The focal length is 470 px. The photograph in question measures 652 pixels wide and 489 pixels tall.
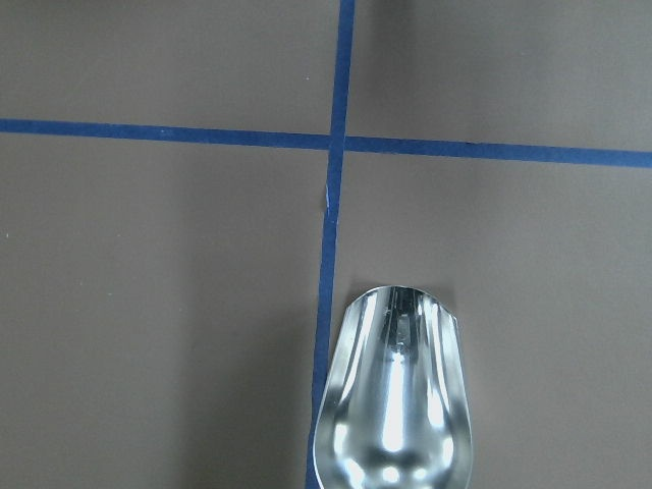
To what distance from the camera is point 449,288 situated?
0.32 m

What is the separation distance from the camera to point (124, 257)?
339 millimetres

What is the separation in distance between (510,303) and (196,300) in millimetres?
216

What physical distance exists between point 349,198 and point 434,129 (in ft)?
0.23

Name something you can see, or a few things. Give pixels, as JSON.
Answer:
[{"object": "mirror-bright metal scoop", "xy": [392, 408]}]

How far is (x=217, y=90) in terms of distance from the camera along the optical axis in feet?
1.06

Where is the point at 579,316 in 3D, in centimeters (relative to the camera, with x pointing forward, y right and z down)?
(30.8, 16.5, 4.8)

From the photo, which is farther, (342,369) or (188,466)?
(188,466)

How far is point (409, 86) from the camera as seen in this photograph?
12.15 inches

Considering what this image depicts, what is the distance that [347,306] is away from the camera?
1.063ft

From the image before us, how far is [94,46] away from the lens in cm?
33.0

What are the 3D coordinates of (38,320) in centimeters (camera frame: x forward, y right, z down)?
(34.9, -21.5, 5.8)

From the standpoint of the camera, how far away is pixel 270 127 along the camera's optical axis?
1.052ft

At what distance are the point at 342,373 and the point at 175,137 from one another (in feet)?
0.65

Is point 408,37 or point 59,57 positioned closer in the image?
point 408,37

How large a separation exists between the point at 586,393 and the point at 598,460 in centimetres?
4.7

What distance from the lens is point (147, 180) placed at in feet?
1.09
